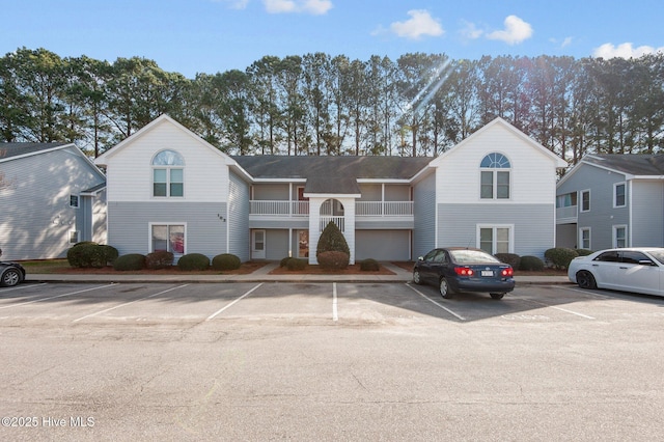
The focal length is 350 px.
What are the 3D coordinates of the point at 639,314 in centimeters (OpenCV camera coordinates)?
(752, 230, 855)

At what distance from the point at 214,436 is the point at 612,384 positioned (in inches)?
190

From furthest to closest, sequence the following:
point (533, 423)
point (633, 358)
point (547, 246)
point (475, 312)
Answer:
point (547, 246) → point (475, 312) → point (633, 358) → point (533, 423)

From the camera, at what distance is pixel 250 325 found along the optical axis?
745 centimetres

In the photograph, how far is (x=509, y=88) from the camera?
121ft

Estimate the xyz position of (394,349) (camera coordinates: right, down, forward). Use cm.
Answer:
(105, 215, 587)

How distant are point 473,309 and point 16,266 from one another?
53.3ft

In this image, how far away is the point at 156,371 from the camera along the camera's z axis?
4.83 meters

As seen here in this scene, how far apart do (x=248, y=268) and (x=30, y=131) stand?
102ft

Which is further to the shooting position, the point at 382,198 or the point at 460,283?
the point at 382,198

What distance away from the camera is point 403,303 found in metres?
9.91

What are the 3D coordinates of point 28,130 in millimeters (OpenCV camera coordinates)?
(-29294, -8763, 33750)

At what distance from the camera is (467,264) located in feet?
32.9

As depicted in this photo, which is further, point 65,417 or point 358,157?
point 358,157

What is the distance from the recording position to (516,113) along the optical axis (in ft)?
121

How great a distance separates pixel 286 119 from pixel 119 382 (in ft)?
112

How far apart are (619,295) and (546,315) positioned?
5.15m

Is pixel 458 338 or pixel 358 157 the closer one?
pixel 458 338

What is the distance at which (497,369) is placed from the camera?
195 inches

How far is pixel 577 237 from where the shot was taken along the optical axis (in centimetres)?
2634

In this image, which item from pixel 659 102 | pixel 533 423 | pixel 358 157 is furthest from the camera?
pixel 659 102

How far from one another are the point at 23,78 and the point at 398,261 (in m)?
39.2

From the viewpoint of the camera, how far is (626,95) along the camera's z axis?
34.5 meters
